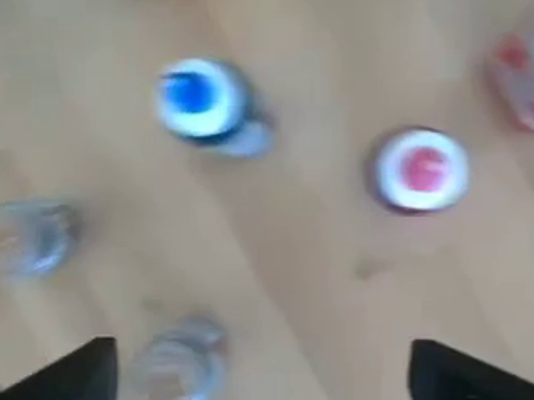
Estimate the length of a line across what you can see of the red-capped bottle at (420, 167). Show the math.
True size: about 2.9 cm
Edges: (420, 128), (420, 212)
Size in pixels = 212 - 128 = 84 px
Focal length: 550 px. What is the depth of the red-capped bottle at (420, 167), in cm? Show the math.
Depth = focal length * true size / size in pixels = 550 * 2.9 / 84 = 19.0 cm
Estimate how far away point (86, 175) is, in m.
0.318
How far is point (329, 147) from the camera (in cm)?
28.6
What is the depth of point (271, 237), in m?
0.299
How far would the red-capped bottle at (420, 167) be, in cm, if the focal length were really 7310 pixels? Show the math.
Depth = focal length * true size / size in pixels = 7310 * 2.9 / 84 = 252.4 cm
